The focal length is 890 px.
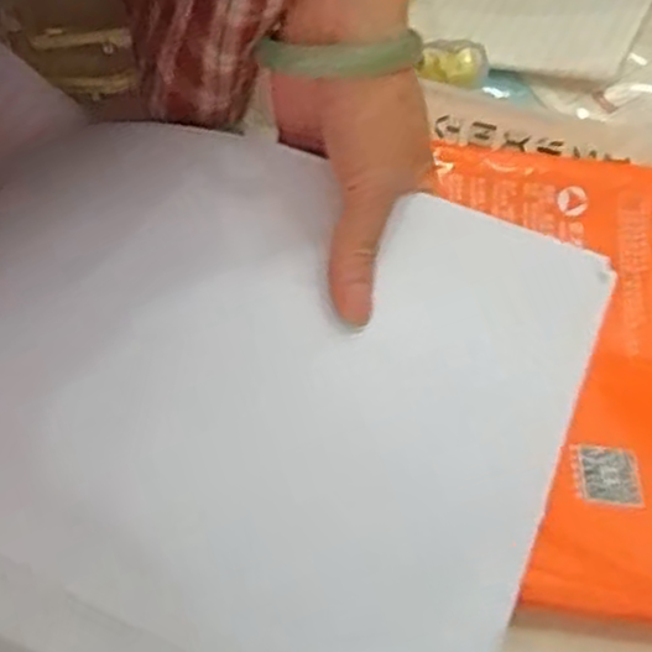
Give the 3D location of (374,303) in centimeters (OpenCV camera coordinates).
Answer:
(2.0, -1.0, 38.9)

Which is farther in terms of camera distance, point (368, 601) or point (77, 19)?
point (77, 19)

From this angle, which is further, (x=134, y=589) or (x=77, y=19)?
(x=77, y=19)

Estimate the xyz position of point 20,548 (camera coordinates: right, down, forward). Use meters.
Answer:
(-0.134, 0.098, 0.391)

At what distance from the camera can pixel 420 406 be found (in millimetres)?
385

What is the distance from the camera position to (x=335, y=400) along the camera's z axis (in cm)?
38.5

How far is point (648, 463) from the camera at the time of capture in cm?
42.7

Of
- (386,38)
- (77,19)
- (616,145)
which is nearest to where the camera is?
(386,38)

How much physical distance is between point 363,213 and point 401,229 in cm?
2.9

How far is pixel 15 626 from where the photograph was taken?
0.384 metres

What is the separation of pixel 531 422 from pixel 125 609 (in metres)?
0.183

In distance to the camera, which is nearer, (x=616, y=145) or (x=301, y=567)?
(x=301, y=567)

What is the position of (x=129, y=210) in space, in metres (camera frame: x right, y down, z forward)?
(-0.094, -0.054, 0.413)

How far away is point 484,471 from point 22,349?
0.215 metres

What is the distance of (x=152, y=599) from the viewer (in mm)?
374

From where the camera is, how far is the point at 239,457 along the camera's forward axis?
1.261 feet

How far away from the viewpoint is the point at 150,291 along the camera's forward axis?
404 mm

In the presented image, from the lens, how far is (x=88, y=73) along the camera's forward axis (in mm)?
509

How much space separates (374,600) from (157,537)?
0.091m

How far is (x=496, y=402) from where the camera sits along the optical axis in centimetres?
38.4

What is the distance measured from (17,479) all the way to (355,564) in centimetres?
15.4

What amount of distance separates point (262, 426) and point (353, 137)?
0.417 feet

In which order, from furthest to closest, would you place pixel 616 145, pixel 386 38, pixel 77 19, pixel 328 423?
pixel 77 19 → pixel 616 145 → pixel 328 423 → pixel 386 38
